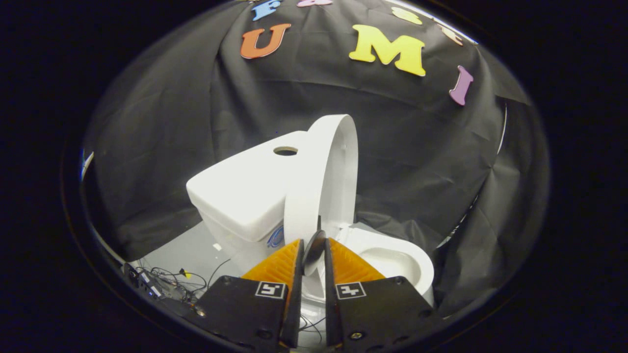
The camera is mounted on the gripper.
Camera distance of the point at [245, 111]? 34.2 in
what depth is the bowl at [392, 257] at 19.7 in
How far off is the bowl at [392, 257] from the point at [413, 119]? 31.8 in
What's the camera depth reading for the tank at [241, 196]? 6.4 in
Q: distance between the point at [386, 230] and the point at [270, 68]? 60.0 in
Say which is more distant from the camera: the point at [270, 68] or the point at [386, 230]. The point at [386, 230]
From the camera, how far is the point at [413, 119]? 28.0 in
